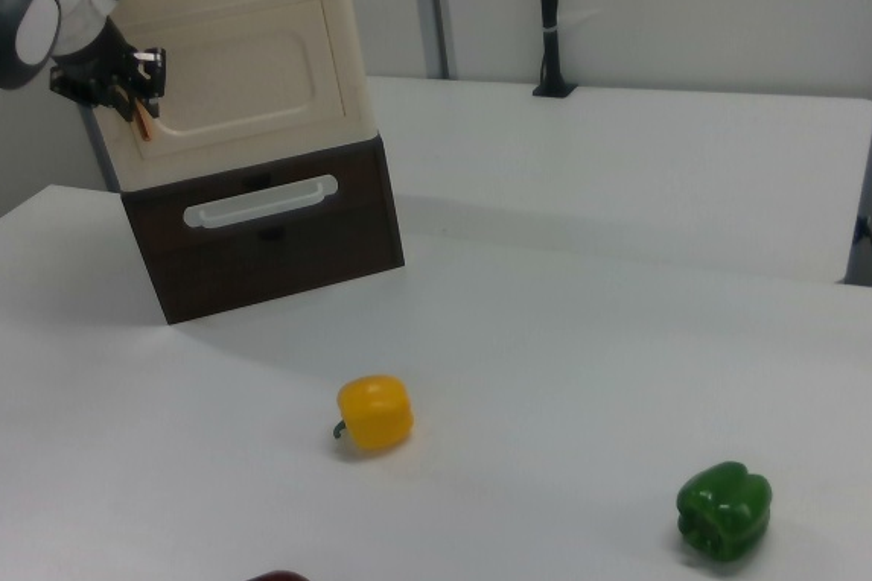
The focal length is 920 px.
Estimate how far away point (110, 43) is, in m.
0.981
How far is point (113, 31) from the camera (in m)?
0.985
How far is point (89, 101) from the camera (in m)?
1.077
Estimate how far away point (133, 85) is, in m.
1.055
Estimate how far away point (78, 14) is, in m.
0.914
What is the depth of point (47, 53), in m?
0.851
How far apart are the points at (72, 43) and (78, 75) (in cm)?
6.3
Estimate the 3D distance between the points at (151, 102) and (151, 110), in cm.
1.1
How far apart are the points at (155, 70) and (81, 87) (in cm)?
10.1
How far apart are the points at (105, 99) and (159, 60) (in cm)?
9.3
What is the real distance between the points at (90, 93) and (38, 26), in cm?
25.7
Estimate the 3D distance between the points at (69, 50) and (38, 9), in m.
0.116
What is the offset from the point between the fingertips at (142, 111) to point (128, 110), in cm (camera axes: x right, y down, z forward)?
-1.5, -0.1, -0.4
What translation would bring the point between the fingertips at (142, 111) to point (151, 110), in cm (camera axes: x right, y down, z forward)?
1.8, 0.2, -2.0
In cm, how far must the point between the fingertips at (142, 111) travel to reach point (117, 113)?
2.9
